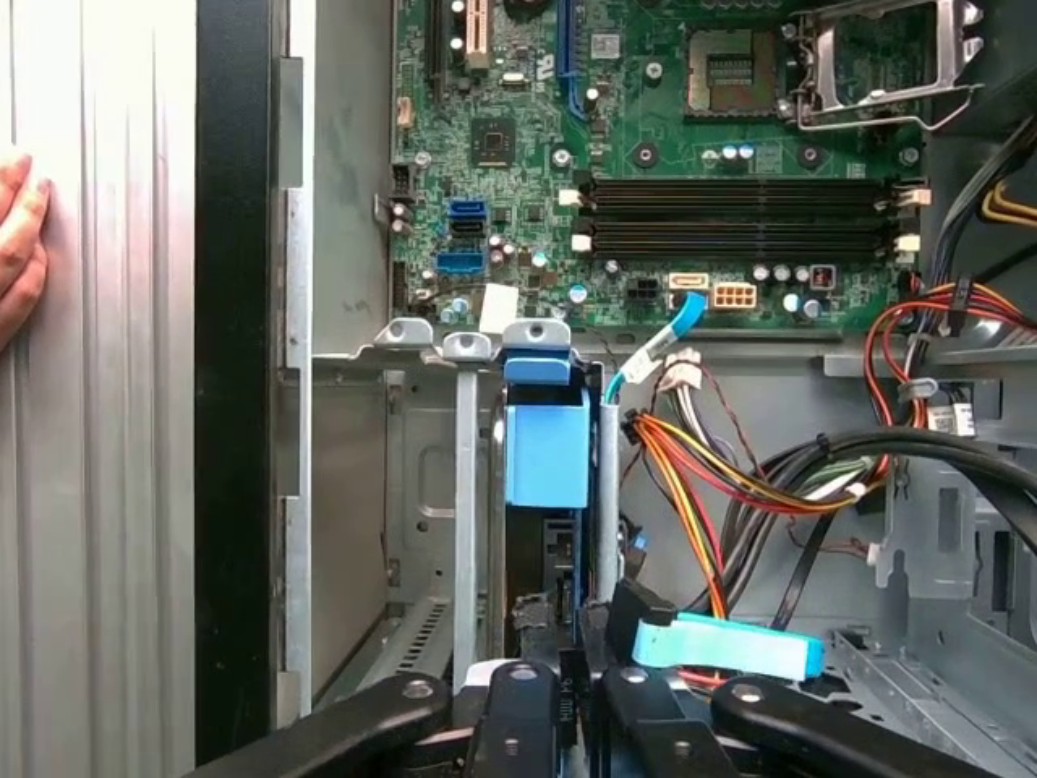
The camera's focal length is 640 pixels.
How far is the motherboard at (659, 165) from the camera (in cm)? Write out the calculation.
Actual span ≈ 24.1 cm
Edge pixels: (394, 163), (921, 168)
Span in the image = √((921 - 394)² + (168 - 163)²) = 527 px
Distance from the camera = focal length · actual span / span in the image = 640 · 24.1 / 527 = 29.3 cm
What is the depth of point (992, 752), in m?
0.215
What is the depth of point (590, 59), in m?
0.299
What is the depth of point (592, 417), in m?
0.170
